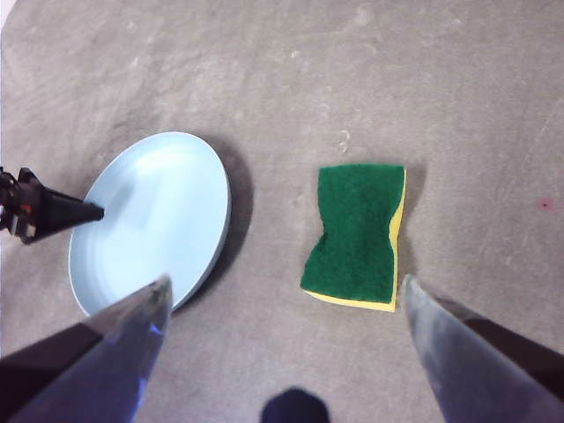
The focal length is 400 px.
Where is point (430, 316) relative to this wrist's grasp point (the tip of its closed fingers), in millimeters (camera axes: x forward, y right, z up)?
(-27, 38, -3)

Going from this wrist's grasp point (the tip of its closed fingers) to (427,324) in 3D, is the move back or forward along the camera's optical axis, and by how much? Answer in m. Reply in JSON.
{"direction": "back", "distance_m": 0.025}

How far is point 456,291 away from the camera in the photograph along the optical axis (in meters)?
0.269

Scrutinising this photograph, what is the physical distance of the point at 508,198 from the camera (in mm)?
275

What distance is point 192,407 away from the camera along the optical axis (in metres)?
0.326

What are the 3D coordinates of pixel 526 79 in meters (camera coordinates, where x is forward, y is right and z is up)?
(0.297, 0.177, 0.097)

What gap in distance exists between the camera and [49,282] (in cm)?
46.0

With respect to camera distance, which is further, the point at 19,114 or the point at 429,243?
the point at 19,114

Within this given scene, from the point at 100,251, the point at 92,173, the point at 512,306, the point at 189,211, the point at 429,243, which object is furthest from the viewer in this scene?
the point at 92,173

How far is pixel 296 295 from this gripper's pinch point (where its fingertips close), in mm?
191

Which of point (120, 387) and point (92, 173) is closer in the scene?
point (120, 387)

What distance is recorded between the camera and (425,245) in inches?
11.38

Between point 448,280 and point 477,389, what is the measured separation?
0.198 meters

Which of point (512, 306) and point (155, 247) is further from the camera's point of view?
point (155, 247)

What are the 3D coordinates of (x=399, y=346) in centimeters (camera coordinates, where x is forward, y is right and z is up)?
(27.3, 7.6, -9.4)

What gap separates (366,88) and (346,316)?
7.93 inches

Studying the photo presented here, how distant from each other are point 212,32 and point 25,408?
49.6cm

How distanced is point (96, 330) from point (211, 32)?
47.1 cm

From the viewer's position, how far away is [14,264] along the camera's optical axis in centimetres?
50.4

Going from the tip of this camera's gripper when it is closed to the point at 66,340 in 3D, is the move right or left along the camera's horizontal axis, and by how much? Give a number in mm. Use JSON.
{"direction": "left", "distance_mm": 48}

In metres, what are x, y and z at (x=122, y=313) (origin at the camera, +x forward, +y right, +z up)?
(0.100, -0.042, -0.026)

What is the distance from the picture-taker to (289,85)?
40.2cm

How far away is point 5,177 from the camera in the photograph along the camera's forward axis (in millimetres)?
347

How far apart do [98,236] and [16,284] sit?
14.5 cm

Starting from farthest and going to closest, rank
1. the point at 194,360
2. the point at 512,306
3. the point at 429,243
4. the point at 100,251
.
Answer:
the point at 100,251 → the point at 194,360 → the point at 429,243 → the point at 512,306

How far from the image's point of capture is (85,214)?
1.347 ft

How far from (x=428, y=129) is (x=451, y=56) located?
6.9 centimetres
